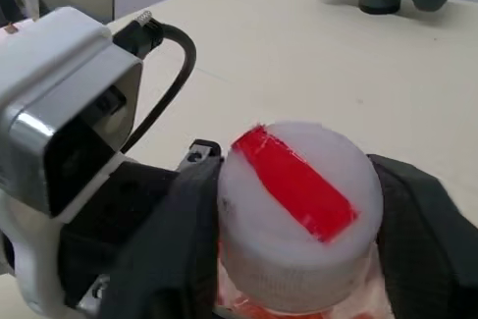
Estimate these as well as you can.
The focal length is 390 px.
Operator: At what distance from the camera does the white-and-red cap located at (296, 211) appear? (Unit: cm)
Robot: 8.0 cm
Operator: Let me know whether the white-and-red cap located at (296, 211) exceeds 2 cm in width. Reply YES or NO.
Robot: YES
